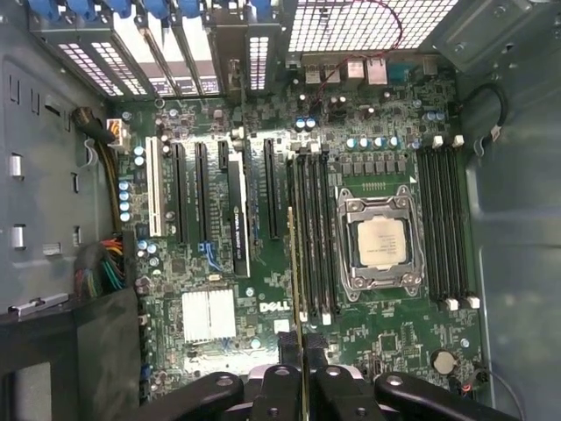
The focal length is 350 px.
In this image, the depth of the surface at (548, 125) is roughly 9.6 inches.
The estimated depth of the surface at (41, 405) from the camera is 6.8 inches.
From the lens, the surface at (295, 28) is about 10.0 inches away.
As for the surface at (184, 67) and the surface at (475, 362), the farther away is the surface at (475, 362).
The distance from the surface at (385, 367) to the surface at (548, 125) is 9.2 inches.
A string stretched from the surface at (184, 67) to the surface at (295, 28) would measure 3.5 inches.
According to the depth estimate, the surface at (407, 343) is 12.5 inches from the camera.
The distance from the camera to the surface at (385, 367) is 12.4 inches.
